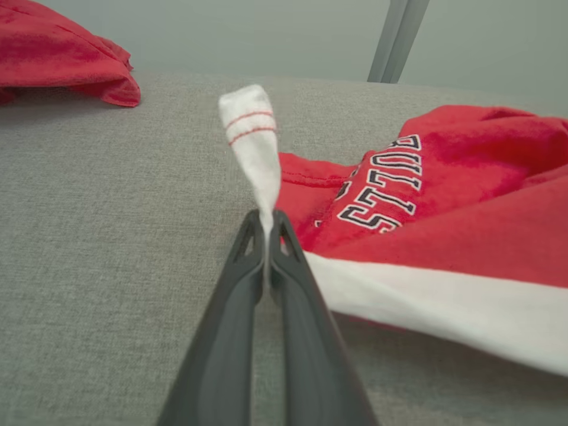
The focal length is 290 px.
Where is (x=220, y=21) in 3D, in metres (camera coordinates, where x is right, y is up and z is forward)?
(-0.118, 0.358, 0.515)

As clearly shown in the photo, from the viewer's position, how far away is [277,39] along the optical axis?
1.795 feet

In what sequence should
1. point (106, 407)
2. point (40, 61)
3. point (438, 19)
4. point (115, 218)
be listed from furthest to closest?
point (438, 19)
point (40, 61)
point (115, 218)
point (106, 407)

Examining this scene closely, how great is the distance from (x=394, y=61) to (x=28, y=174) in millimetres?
654

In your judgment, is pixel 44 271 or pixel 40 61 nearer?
pixel 44 271

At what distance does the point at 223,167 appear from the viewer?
194 mm

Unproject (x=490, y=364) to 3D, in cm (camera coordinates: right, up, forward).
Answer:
(8.9, -6.6, 13.2)

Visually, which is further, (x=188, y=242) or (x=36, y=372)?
(x=188, y=242)

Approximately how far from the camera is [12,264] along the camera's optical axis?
133 millimetres

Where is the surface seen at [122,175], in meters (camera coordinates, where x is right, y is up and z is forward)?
(-0.107, 0.025, 0.181)

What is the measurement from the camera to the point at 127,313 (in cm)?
12.6

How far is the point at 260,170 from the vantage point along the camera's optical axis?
0.318 ft

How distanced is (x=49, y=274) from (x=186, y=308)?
73 mm

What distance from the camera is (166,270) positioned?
141mm

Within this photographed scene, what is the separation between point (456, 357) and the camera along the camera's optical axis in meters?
0.13

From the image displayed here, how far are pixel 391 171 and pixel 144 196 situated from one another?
140mm

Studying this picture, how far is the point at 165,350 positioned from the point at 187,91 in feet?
0.78

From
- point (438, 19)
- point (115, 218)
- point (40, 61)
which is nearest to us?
point (115, 218)

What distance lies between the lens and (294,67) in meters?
0.59

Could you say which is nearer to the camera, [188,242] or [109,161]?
[188,242]

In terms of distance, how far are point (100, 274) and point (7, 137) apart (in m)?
0.17

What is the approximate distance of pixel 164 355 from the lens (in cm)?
11.8

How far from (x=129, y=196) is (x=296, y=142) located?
4.90 inches
